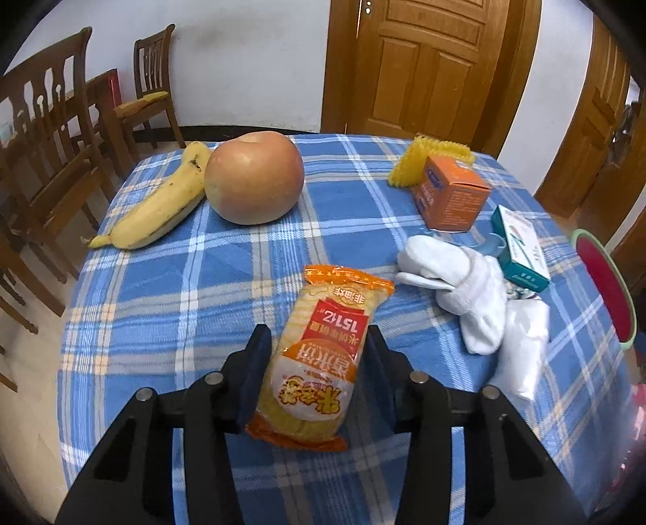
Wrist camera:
Q1. What depth does the camera see the spot at pixel (288, 297) at? [cm] Format: JSON
A1. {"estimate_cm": 14.3}

Q2. Compare the depth of the spot at pixel (380, 306) and the spot at pixel (342, 221); which is closer to the camera? Format: JSON
A2. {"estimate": "spot at pixel (380, 306)"}

Q3. Taking the spot at pixel (303, 480) as the reference, how far behind it is the spot at pixel (418, 74) in depth? [cm] Format: JSON
A3. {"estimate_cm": 89.4}

Q4. Tell which is farther away: the spot at pixel (299, 346) or the spot at pixel (217, 204). Format: JSON
A4. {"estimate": "spot at pixel (217, 204)"}

